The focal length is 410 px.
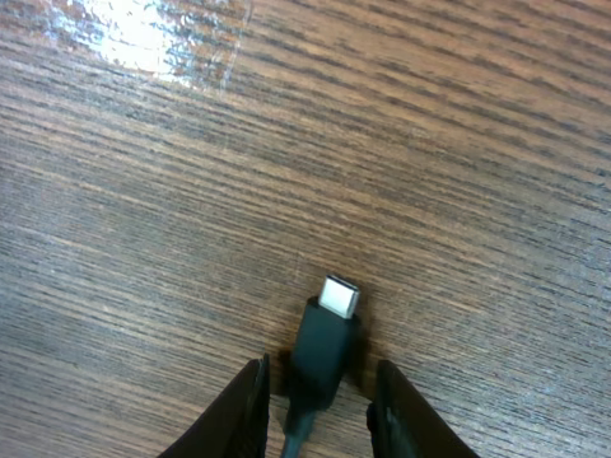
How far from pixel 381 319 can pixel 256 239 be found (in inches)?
1.28

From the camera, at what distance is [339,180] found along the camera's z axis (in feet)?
0.273

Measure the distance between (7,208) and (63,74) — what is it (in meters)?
0.034

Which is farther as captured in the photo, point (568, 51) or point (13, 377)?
point (13, 377)

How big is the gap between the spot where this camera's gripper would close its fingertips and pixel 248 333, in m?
0.020

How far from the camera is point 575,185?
0.257ft

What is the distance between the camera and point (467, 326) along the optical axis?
0.089 m

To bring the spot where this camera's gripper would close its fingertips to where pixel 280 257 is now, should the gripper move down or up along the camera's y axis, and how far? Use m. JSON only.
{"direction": "up", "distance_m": 0.028}

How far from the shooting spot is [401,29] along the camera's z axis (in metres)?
0.074

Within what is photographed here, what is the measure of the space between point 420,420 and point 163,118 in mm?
73

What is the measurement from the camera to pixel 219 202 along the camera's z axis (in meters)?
0.088

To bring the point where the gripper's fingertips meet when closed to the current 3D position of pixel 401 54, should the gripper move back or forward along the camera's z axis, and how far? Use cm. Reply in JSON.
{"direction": "back", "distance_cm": 1.9}

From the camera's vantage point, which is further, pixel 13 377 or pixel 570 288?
pixel 13 377

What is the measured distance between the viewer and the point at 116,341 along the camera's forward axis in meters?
0.101

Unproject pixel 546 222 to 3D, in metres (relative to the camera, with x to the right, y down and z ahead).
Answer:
(0.048, -0.001, 0.080)

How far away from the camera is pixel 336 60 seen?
7.7 cm

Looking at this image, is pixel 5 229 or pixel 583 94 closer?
pixel 583 94

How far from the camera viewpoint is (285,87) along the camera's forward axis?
0.080 metres

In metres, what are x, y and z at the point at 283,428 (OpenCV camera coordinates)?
(-0.003, 0.031, 0.065)

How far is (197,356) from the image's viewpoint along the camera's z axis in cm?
9.9

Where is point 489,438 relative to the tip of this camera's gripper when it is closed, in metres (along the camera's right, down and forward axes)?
(0.040, 0.015, 0.001)

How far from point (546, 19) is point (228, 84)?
59 millimetres

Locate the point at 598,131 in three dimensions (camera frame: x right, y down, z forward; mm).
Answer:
(55, -18, 75)

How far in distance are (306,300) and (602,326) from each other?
64mm

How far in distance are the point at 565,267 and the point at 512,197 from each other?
0.019 m
